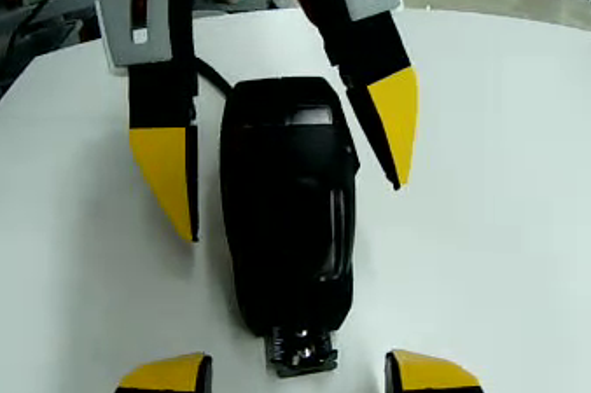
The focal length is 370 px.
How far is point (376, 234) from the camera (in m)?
0.187
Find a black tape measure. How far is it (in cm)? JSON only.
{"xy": [289, 196], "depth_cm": 11.3}
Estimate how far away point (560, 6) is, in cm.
301.8
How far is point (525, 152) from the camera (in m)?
0.233
